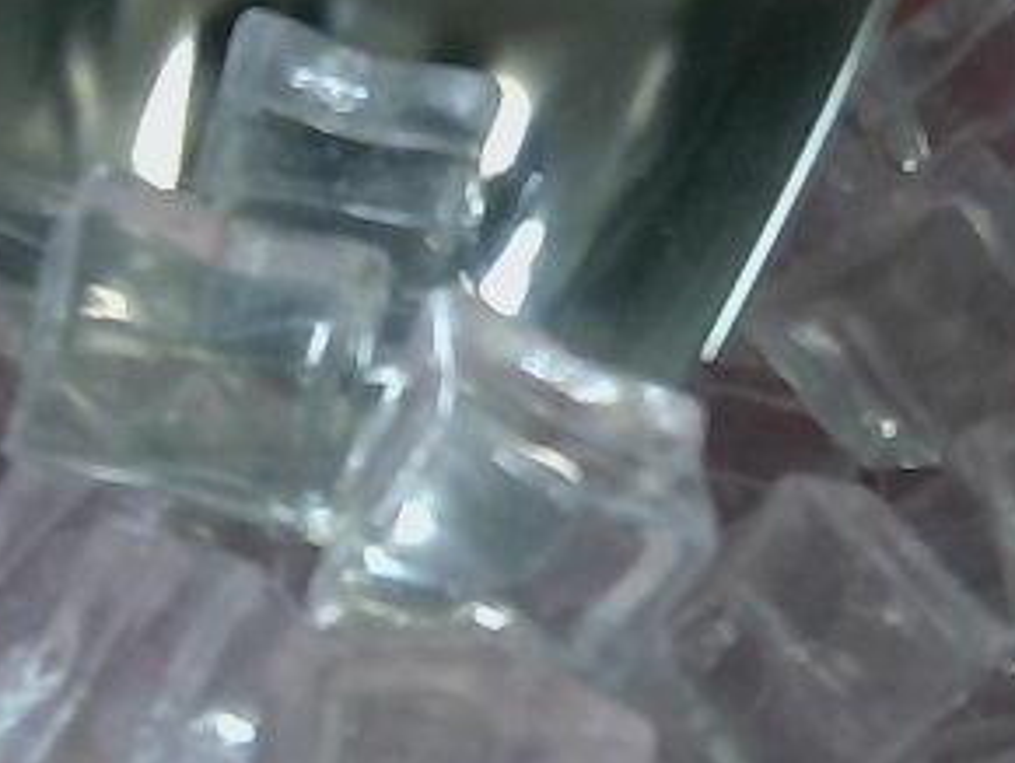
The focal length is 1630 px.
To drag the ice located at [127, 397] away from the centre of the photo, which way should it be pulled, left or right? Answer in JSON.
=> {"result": "left"}
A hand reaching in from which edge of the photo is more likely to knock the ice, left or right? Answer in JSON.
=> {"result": "left"}
